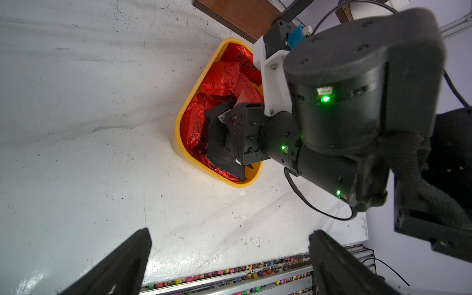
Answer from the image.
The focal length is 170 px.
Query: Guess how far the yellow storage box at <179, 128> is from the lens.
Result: 22 cm
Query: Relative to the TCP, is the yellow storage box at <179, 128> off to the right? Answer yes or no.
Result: no
